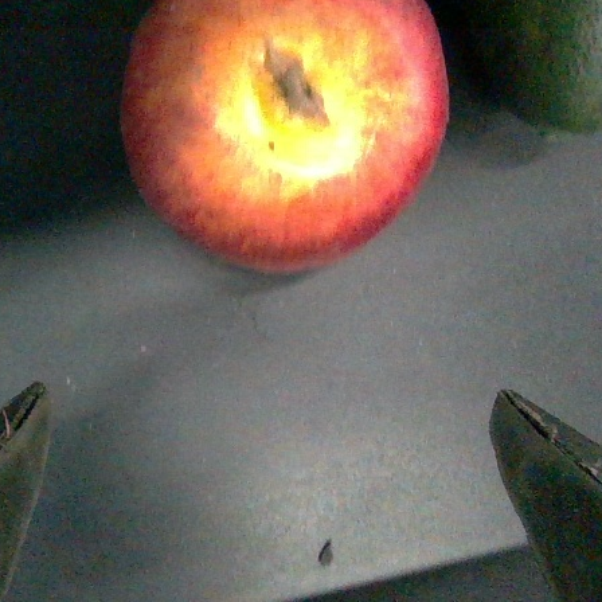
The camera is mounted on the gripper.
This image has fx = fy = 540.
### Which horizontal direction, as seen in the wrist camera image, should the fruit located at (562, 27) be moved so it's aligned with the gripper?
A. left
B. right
A

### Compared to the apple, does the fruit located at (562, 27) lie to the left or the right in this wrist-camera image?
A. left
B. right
B

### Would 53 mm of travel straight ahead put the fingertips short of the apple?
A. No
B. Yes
A

